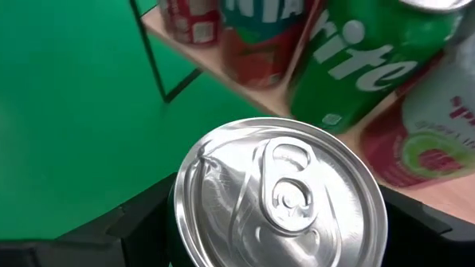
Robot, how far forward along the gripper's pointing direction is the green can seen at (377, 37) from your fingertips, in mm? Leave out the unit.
30
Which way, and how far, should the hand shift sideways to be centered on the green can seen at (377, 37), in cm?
right: 5
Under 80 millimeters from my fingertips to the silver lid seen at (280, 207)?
yes
